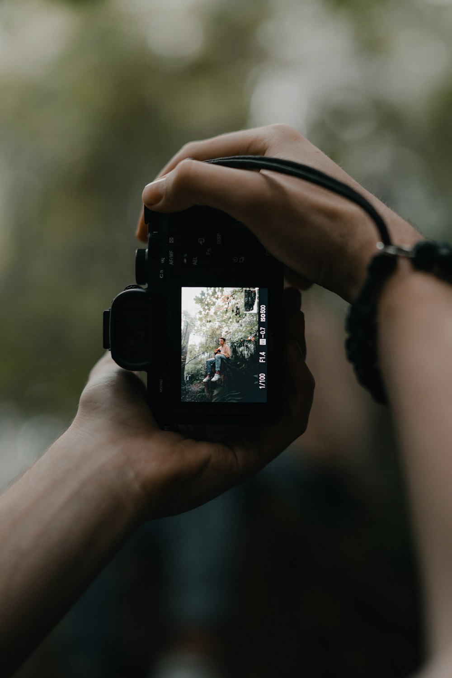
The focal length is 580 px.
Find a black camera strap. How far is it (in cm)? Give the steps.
Location: (307, 177)
Edges: (205, 161), (387, 227)
Span in pixels = √((387 - 205)² + (227 - 161)²) = 194 px
Physical span ≈ 9.4 cm
Distance = focal length × physical span / span in pixels = 580 × 9.4 / 194 = 28.1 cm
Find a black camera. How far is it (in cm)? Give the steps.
Location: (201, 320)
Edges: (185, 210), (219, 422)
Span in pixels = √((219 - 185)² + (422 - 210)²) = 215 px
Physical span ≈ 12.0 cm
Distance = focal length × physical span / span in pixels = 580 × 12.0 / 215 = 32.4 cm
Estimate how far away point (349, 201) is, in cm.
28.3
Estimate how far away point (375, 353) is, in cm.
26.5
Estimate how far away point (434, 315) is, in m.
0.248
